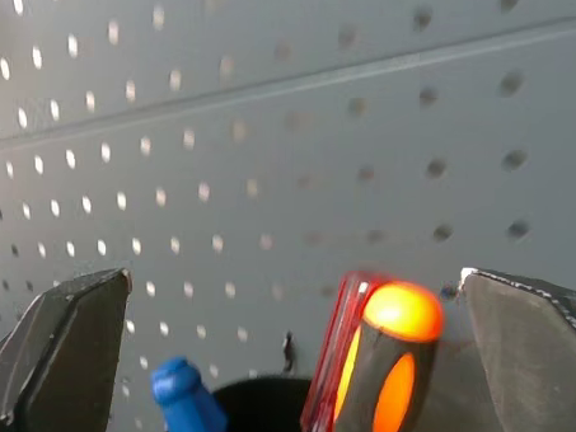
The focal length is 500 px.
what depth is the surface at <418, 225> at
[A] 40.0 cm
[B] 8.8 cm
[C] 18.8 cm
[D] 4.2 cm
C
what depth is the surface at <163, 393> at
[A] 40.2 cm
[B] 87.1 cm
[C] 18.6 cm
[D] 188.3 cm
C
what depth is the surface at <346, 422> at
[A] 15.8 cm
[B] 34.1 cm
A
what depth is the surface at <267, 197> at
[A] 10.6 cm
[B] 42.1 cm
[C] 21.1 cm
C
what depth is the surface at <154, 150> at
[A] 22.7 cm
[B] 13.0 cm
A
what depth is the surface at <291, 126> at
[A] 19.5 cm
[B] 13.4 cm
A
